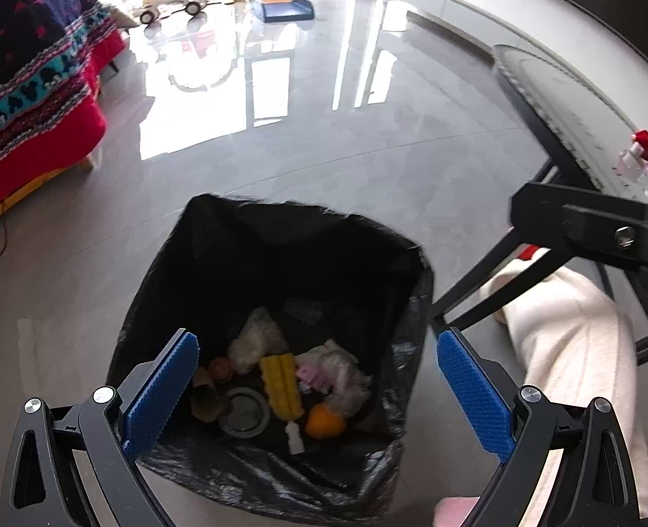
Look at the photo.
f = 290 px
Q1. How much further away from here is the spot at pixel column 438, row 175 than the spot at pixel column 161, row 201? A rough figure will do. Tell me briefly.
A1. Around 14 cm, I think.

Q2. From this vantage point, how far off is the spot at pixel column 169, row 49? A rough figure will do. Tell me briefly.
A2. 115 cm or so.

Q3. Calculate the distance from the spot at pixel column 147, row 245 to the spot at pixel column 161, row 201. A rough figure will do. Answer in a sentence.
A3. I get 13 cm.

